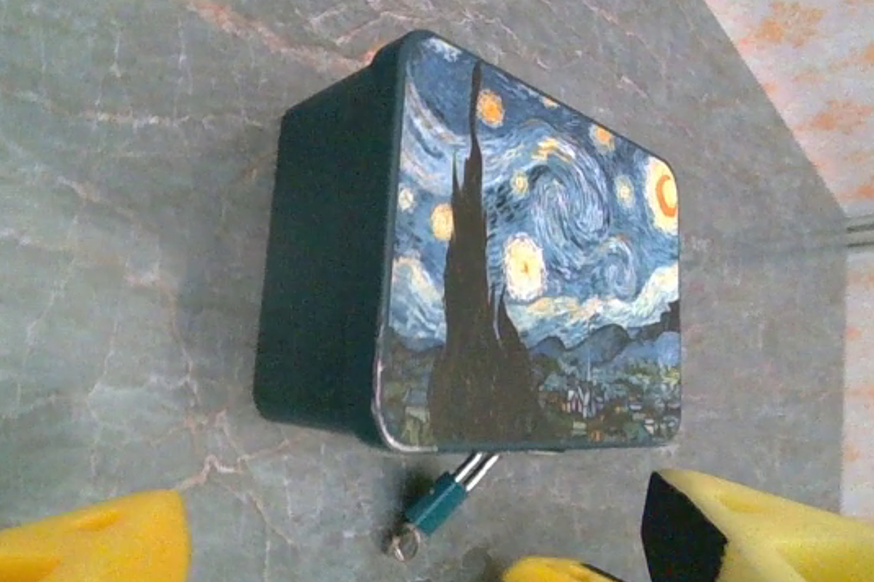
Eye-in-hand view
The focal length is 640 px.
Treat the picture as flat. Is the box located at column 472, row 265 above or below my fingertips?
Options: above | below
above
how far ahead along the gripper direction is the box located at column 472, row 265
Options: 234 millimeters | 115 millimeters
115 millimeters
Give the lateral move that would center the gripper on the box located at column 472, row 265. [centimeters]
Right by 1.8 centimeters
